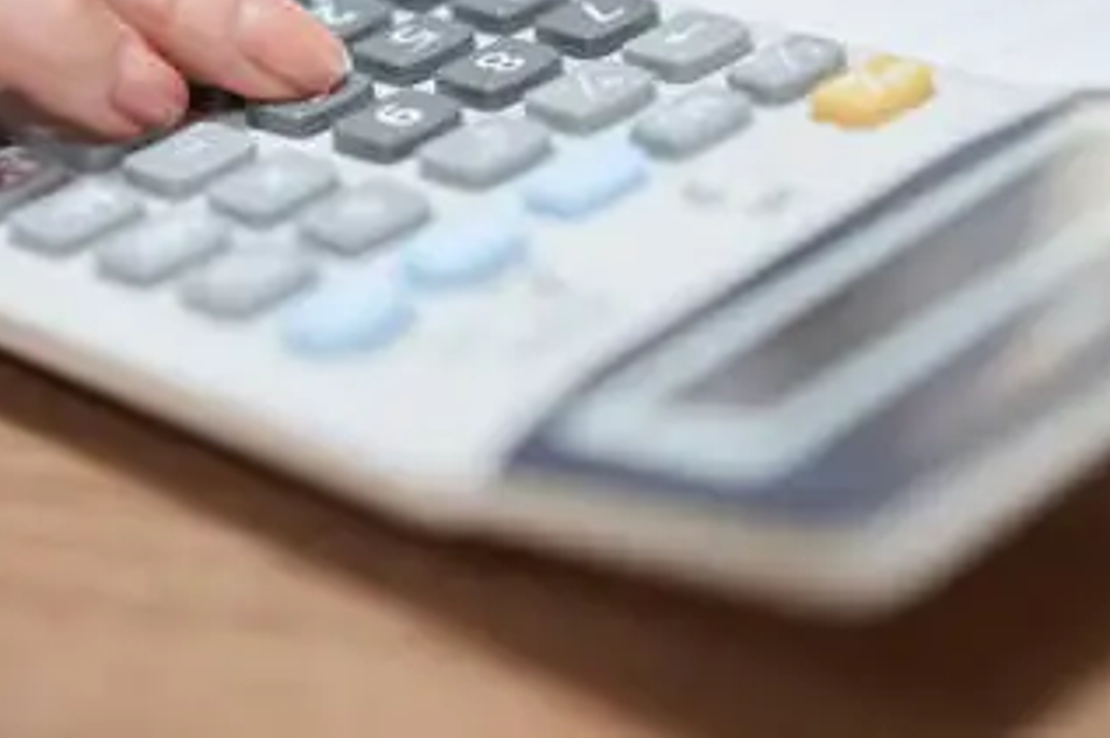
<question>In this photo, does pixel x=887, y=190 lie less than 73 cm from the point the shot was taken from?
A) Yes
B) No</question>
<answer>A</answer>
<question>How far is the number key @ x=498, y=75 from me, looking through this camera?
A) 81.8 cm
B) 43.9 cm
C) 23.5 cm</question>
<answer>B</answer>
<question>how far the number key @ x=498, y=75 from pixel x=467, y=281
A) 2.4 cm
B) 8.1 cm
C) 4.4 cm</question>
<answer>C</answer>
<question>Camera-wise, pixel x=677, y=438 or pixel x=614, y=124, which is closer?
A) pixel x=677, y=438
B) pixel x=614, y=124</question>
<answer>A</answer>
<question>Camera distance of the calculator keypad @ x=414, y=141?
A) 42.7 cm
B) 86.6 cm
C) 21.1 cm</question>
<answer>A</answer>
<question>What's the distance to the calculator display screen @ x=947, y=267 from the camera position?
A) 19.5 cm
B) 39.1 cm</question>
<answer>B</answer>
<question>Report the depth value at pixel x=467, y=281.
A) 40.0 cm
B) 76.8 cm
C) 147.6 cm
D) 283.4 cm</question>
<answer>A</answer>
